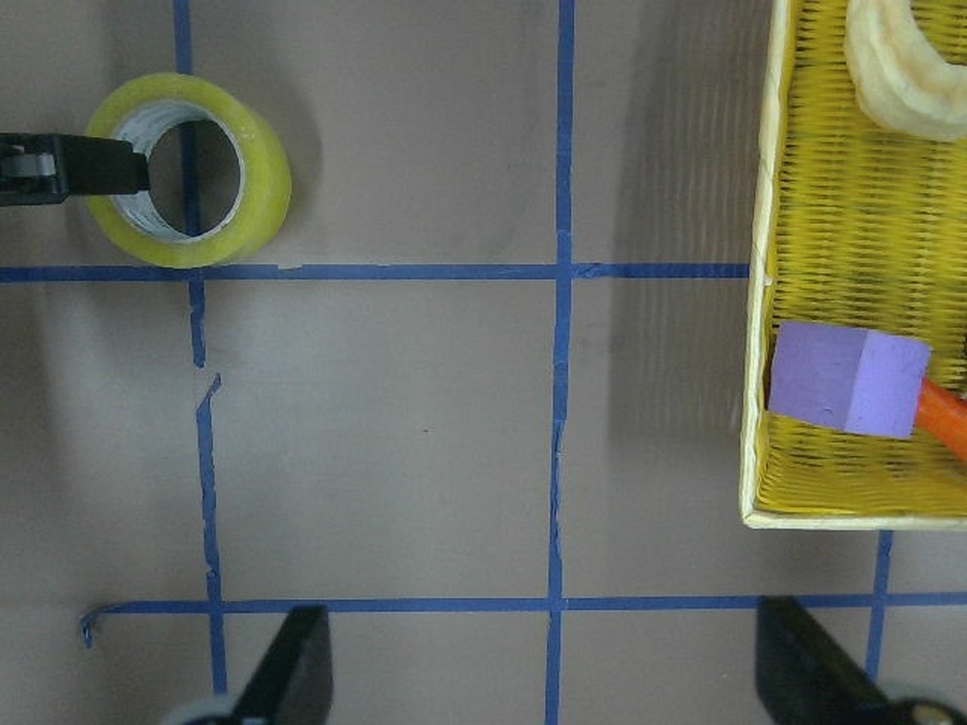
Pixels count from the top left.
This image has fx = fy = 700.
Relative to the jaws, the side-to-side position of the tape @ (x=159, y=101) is 0.201 m left.
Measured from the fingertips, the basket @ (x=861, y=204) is 0.407 m away.
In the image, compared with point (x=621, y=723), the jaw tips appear higher.
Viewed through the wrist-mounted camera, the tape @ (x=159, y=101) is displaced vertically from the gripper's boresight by 0.182 m up.
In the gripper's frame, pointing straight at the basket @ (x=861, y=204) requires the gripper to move up.
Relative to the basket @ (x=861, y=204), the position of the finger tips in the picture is lower.
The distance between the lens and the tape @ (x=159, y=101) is 0.400 m.
